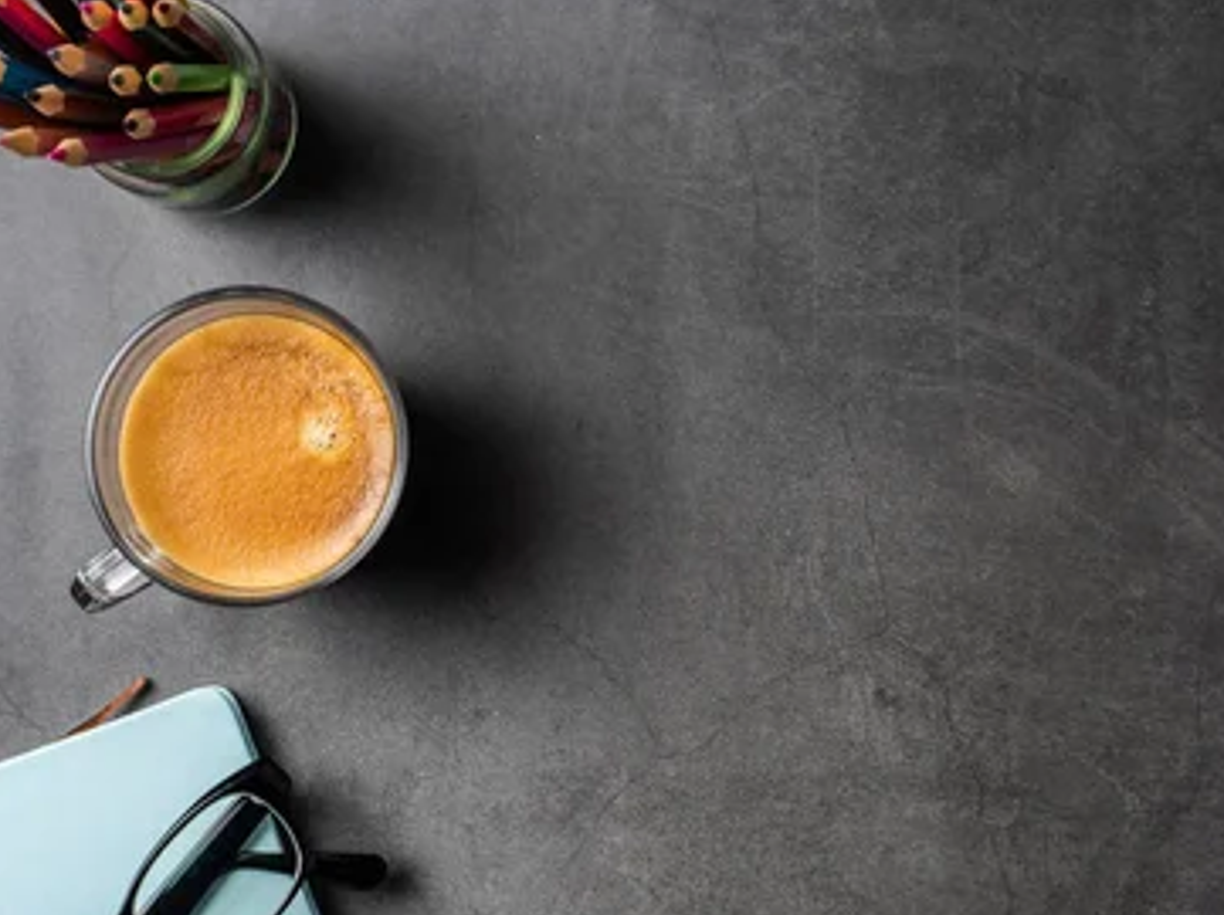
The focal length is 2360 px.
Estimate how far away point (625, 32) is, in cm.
72.0
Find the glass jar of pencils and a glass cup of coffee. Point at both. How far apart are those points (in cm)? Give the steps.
Glass jar of pencils: at (235, 130), depth ≈ 67.9 cm
Glass cup of coffee: at (239, 452), depth ≈ 68.0 cm
Difference in the image plane ≈ 9.2 cm
Depth difference = 68.0 − 67.9 = 0.1 cm
Distance = √(difference in the image plane² + depth difference²) = √(9.2² + 0.1²) = 9.2 cm
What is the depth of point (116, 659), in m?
0.716
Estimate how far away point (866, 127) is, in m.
0.721
